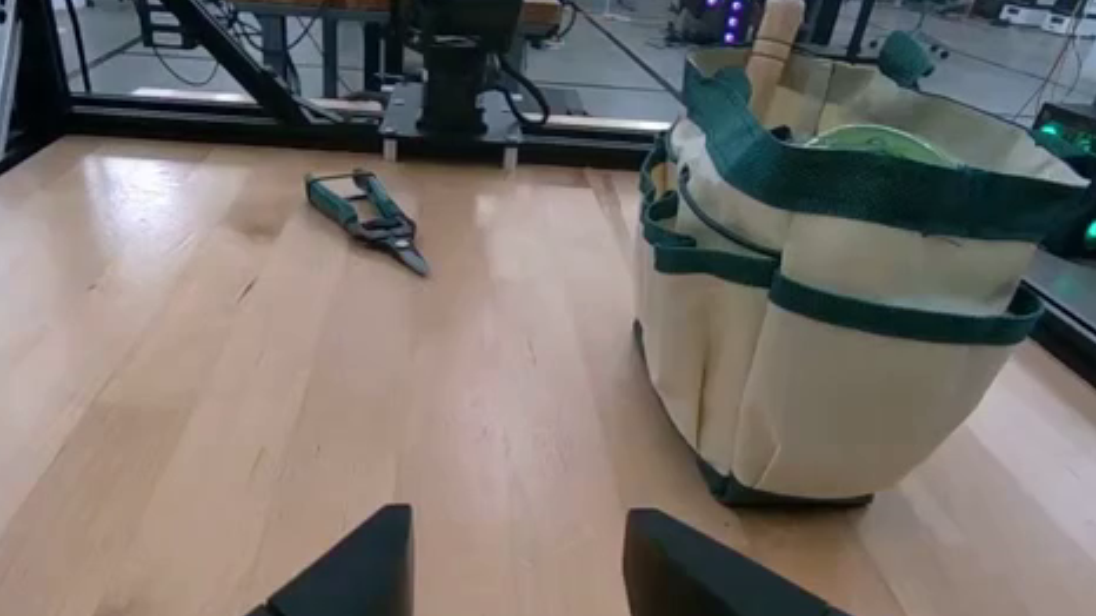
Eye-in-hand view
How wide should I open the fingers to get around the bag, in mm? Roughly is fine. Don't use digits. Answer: one hundred forty millimetres
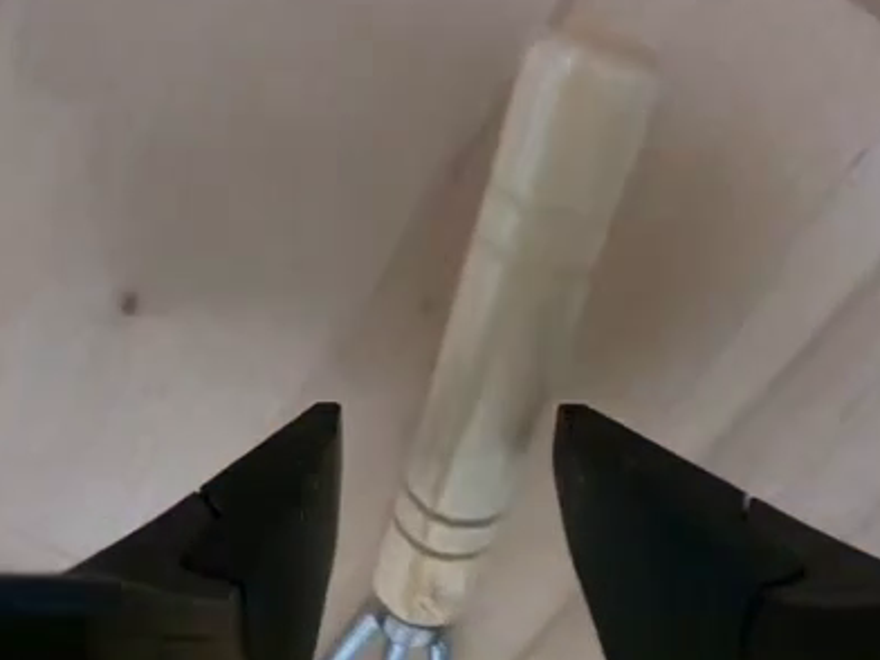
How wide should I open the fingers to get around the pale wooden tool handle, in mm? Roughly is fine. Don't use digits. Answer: eighteen millimetres
